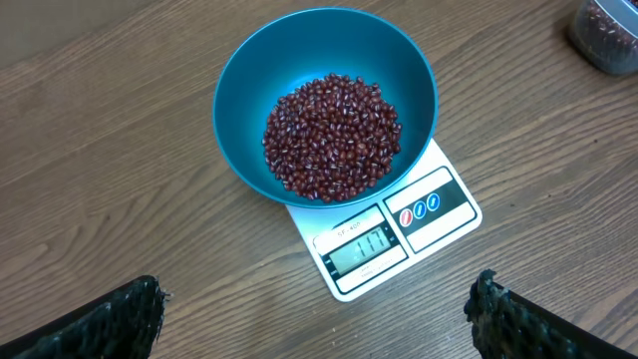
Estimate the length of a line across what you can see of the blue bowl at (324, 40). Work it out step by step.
Physical span ≈ 16.5 cm
Edges: (213, 108), (437, 108)
Span in pixels = 437 - 213 = 224 px
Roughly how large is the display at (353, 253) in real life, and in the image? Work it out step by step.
Physical span ≈ 5.2 cm
Edges: (334, 265), (385, 236)
Span in pixels = sqrt((385 - 334)^2 + (265 - 236)^2) = 59 px
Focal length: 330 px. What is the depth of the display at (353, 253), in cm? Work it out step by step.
Distance = focal length * physical span / span in pixels = 330 * 5.2 / 59 = 29.1 cm
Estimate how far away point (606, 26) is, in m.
0.29
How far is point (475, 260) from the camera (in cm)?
29.2
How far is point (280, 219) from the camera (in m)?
0.32
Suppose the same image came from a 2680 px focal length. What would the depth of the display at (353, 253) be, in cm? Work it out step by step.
Distance = focal length * physical span / span in pixels = 2680 * 5.2 / 59 = 236.2 cm
